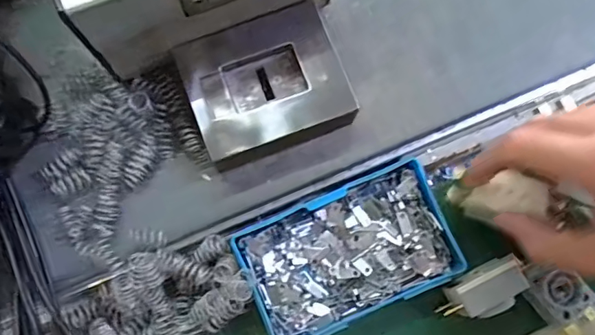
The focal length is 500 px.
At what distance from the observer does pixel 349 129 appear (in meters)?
0.283

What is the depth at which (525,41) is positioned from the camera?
296 mm

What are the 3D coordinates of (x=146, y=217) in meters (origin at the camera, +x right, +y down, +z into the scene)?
(-0.081, 0.027, 0.267)

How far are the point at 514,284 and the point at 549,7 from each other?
0.162 meters

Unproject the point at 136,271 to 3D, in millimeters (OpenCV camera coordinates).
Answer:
(-84, 54, 261)

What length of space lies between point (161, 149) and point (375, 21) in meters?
0.144

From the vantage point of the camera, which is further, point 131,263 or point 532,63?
point 532,63

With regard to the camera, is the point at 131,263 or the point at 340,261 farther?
the point at 340,261

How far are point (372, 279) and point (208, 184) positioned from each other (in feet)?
0.350

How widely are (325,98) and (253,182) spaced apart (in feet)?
0.200

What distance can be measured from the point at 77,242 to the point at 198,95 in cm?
10.0

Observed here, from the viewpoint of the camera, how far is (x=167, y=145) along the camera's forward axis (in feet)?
0.894

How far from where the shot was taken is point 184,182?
0.274 m

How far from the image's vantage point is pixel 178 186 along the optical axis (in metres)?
0.273

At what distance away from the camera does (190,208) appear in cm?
27.1

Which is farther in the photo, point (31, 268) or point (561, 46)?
point (561, 46)

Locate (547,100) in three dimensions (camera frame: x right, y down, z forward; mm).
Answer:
(157, -42, 320)

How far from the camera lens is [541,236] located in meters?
0.243

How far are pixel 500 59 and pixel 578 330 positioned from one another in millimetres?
162

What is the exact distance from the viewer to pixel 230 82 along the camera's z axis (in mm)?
270

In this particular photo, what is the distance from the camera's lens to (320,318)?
28.1 cm
